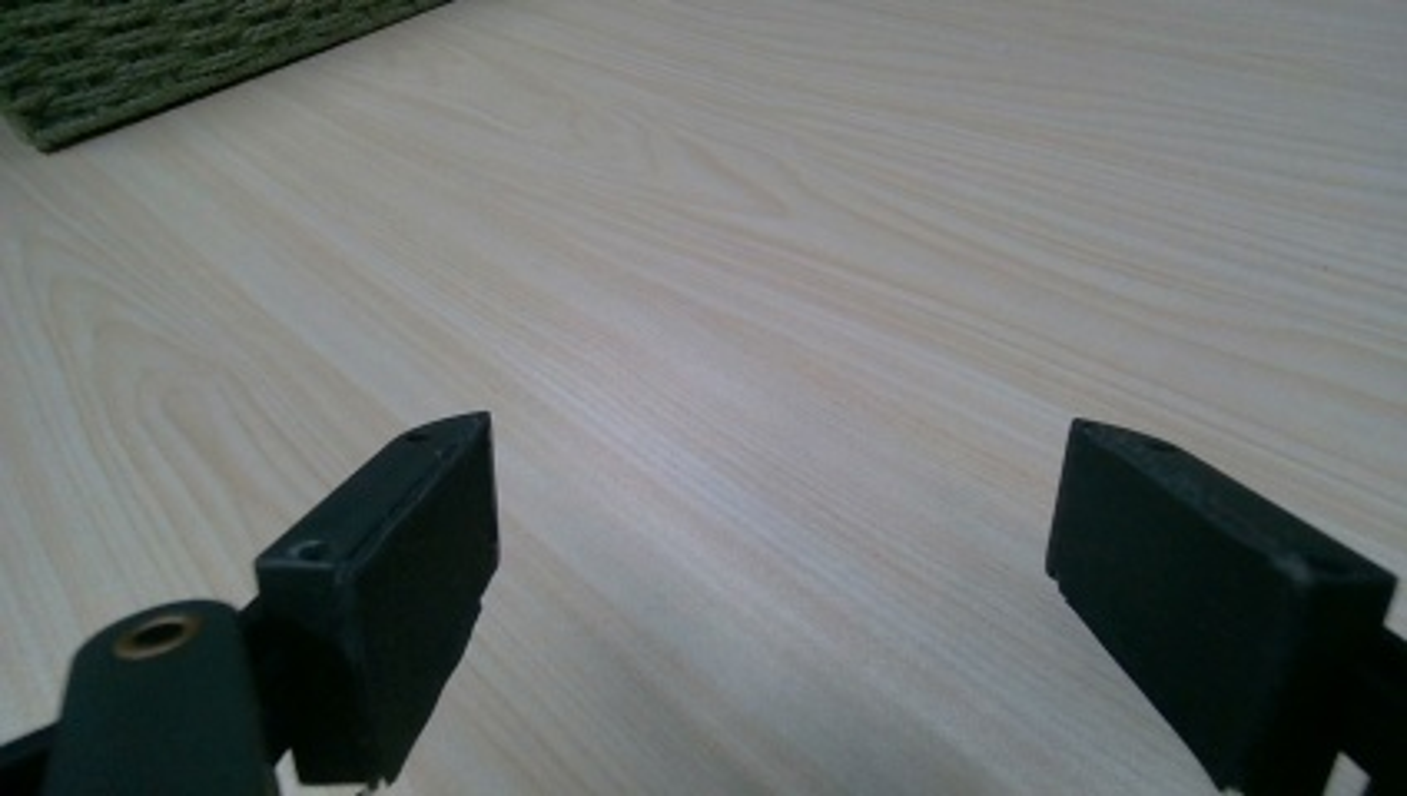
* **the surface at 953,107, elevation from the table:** 0 mm
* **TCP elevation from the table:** 46 mm
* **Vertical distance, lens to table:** 134 mm
